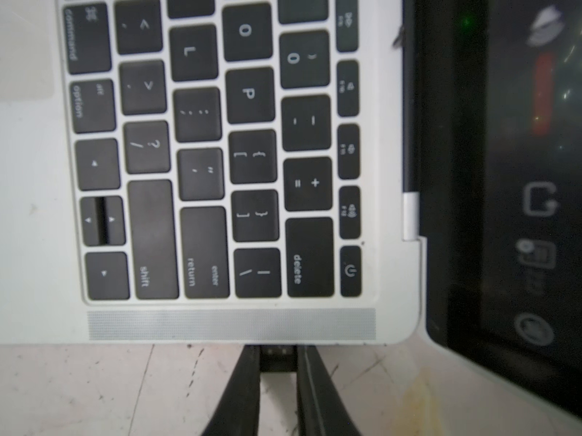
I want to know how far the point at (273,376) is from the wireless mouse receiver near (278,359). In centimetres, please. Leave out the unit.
1.3
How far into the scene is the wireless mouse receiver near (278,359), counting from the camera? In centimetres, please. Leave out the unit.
9.3
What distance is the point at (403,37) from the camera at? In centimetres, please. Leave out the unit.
7.8
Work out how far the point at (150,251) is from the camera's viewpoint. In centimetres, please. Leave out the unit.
8.6
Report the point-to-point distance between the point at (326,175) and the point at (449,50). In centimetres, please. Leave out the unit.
4.8
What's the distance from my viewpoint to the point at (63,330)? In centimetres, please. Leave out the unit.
8.8
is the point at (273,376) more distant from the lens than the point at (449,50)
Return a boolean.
true
